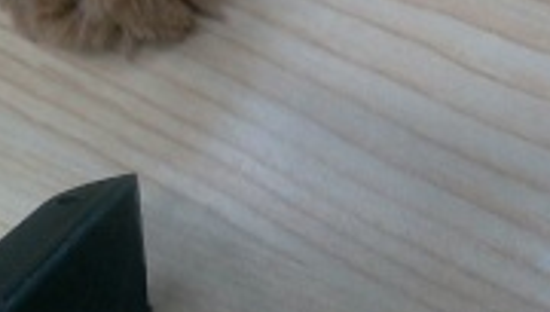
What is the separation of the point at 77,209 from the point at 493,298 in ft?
0.204

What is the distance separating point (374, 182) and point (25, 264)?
0.060 meters

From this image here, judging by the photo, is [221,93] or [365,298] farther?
[221,93]

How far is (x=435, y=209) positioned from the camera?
10.8 centimetres

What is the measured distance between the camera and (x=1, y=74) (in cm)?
12.9

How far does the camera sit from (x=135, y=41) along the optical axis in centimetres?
12.9

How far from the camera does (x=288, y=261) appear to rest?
10.7cm

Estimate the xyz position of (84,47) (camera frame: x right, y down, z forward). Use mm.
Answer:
(-35, -20, 129)

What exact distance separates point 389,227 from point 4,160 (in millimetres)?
68

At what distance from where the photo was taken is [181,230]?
11.1 cm

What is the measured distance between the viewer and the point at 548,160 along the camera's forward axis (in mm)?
110

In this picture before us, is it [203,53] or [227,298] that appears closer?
[227,298]

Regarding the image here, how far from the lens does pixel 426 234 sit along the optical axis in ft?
0.348

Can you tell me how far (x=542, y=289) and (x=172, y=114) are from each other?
0.070m

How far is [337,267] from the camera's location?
105mm

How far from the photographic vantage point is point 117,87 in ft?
0.412

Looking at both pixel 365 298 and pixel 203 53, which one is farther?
pixel 203 53

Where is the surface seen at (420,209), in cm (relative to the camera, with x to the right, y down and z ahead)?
(2.4, 0.9, 10.8)

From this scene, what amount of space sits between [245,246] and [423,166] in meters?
0.033

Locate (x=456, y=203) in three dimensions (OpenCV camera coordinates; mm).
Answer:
(30, 8, 108)
